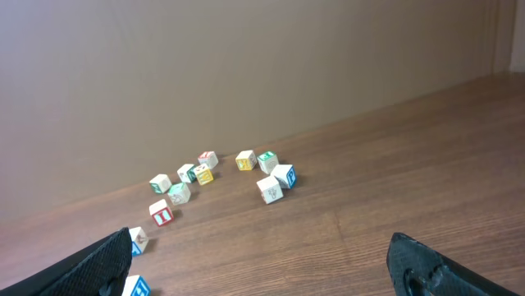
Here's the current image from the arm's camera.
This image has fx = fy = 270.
Q1. Estimate how much forward motion is left before the fingertips draw level with the plain whitish cube at x=179, y=193. Measure in meters. Use a full sentence.
A1. The axial distance from the jaws to the plain whitish cube at x=179, y=193 is 0.35 meters.

Q2. Estimate how much forward motion is left before the fingertips draw level with the green-faced cube at x=268, y=160. Measure in meters. Use a full sentence.
A2. The axial distance from the jaws to the green-faced cube at x=268, y=160 is 0.37 meters.

Q3. Estimate how much forward motion is left before the fingertips draw level with the stray cube at x=268, y=185. Measure in meters. Use a full sentence.
A3. The axial distance from the jaws to the stray cube at x=268, y=185 is 0.29 meters.

Q4. Need the left-right offset of the plain whitish cube at x=179, y=193 wrt the fingertips. Measure in meters. Use a full sentence.
A4. The left-right offset of the plain whitish cube at x=179, y=193 with respect to the end effector is 0.16 meters left.

Q5. The stray cube at x=268, y=185 is on the left or the right of the end effector? Use a full sentence.
A5. The stray cube at x=268, y=185 is positioned to the gripper's right.

